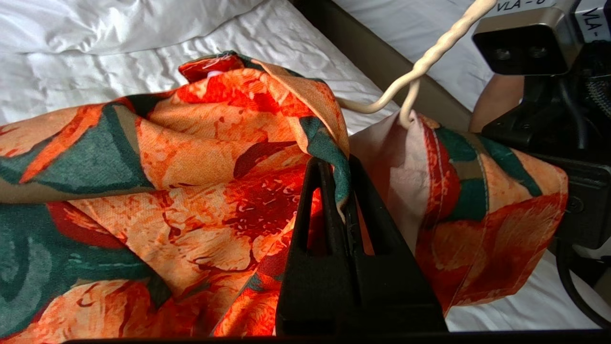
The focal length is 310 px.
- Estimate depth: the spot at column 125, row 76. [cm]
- It's roughly 66.4 cm from the lens.
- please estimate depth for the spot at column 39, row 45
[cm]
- Close to 64.6 cm.
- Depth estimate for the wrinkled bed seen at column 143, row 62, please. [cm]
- 70.0 cm.
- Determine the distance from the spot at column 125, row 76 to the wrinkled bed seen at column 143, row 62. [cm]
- Around 6.0 cm.
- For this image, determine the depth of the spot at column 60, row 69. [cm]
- I'd estimate 63.7 cm.
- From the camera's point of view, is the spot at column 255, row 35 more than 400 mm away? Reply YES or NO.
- YES
